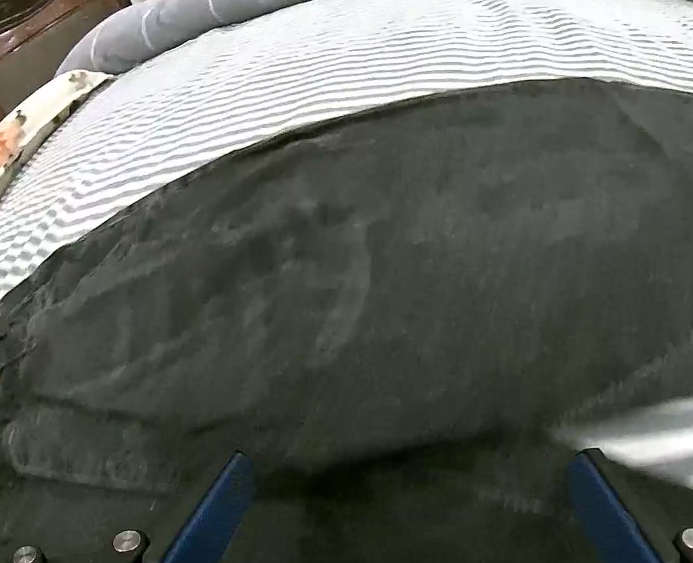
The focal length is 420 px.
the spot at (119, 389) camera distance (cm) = 18.5
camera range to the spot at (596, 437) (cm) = 11.3
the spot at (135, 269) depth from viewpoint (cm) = 24.1
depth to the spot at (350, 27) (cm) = 45.5
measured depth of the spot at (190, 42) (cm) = 73.4
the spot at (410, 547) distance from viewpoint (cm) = 11.0
